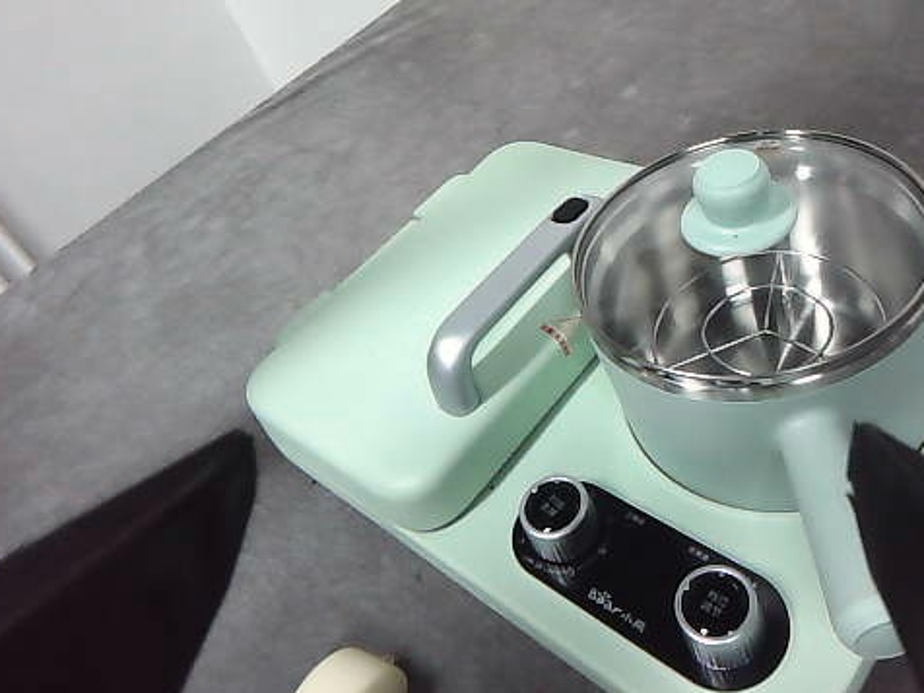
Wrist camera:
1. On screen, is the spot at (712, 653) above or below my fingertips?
below
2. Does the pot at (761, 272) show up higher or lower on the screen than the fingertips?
higher
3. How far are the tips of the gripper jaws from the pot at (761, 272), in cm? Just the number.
29.4
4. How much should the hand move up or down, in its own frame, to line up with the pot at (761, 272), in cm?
down: 8.5
